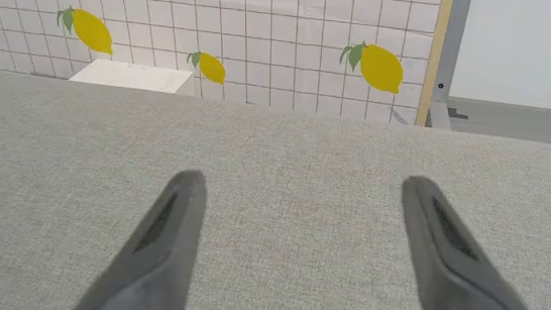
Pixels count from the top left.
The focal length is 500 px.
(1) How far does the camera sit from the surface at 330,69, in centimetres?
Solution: 92.7cm.
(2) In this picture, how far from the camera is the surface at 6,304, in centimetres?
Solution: 25.8cm.
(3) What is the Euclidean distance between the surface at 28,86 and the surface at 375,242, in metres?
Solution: Best guess: 0.358m.
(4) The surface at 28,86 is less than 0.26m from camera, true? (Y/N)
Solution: N
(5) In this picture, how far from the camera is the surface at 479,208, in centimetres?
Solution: 33.9cm.
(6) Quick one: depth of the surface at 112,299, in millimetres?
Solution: 76mm or so.
